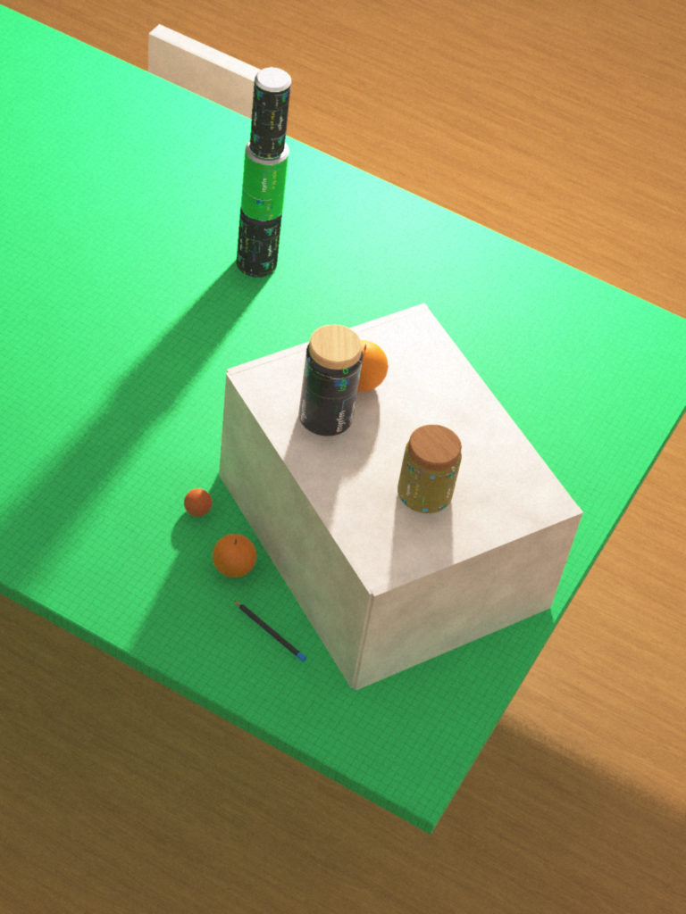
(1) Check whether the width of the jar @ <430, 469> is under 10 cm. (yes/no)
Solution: Yes
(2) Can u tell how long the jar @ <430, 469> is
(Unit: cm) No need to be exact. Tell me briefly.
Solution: Measured along its longest side, the jar @ <430, 469> is about 12 cm.
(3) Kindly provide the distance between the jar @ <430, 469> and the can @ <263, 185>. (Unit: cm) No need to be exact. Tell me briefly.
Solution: The vector from the jar @ <430, 469> to the can @ <263, 185> has a length of 67 cm.
